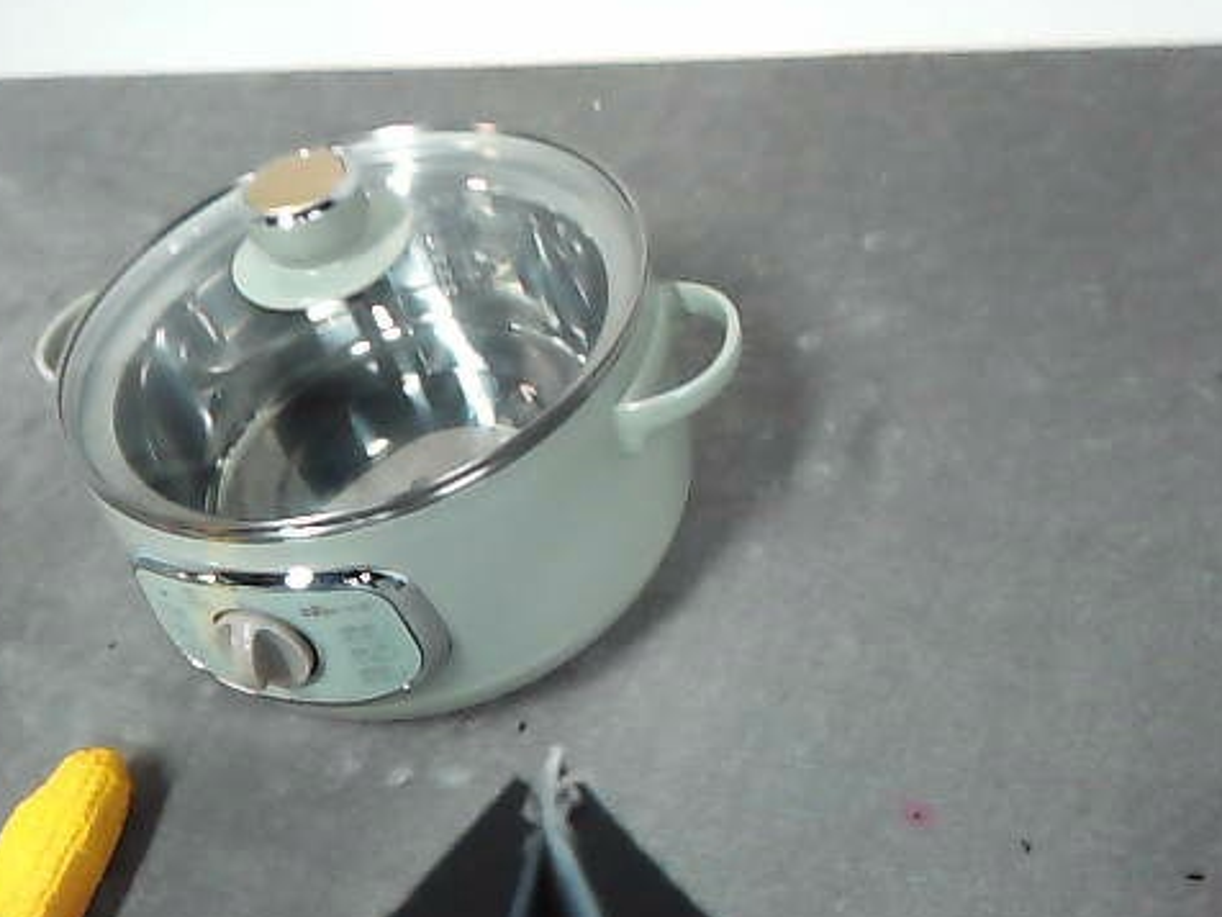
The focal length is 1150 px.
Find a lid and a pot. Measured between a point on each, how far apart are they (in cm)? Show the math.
Lid: pixel (373, 319), depth ≈ 52.8 cm
Pot: pixel (373, 409), depth ≈ 56.1 cm
Difference in the image plane ≈ 3.6 cm
Depth difference = 56.1 - 52.8 = 3.3 cm
Straight-line distance = √(difference in the image plane² + depth difference²) = √(3.6² + 3.3²) = 4.9 cm
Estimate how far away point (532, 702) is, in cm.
48.5
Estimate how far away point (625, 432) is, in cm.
41.7
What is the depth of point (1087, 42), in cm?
69.3
